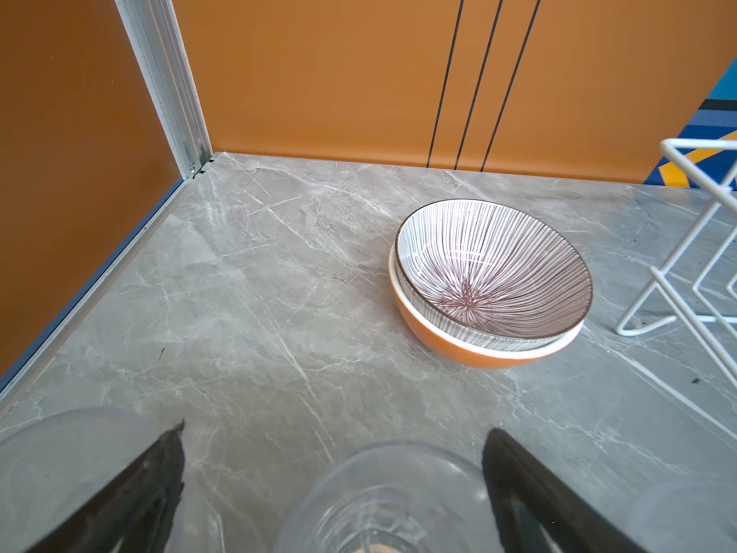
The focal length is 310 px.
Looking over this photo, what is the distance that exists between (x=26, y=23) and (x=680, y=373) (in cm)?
54.0

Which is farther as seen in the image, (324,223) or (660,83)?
(660,83)

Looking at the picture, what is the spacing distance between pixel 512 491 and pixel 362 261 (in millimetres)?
216

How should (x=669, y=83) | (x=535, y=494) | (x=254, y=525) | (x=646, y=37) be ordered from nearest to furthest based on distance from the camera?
1. (x=535, y=494)
2. (x=254, y=525)
3. (x=646, y=37)
4. (x=669, y=83)

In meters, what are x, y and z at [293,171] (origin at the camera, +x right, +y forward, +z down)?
(-0.097, 0.384, -0.126)

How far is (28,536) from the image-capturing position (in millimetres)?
142

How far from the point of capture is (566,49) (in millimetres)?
351

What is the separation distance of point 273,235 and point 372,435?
197 mm

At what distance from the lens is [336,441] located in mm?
188

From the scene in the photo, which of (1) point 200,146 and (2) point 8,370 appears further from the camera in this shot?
(1) point 200,146

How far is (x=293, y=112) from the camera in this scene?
1.326 ft

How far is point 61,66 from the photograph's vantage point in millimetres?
239

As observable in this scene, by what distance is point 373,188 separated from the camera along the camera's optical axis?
14.52 inches

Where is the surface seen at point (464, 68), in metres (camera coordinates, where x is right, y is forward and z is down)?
(0.107, 0.365, -0.223)

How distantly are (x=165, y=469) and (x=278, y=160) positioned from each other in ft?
1.257

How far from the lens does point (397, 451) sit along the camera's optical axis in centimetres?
18.8

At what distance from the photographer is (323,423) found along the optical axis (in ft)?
0.635

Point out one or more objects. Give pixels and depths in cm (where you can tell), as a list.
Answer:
- orange bowl (445, 342): 18.0 cm
- white ribbed bowl (492, 267): 24.9 cm
- glass cups (382, 499)
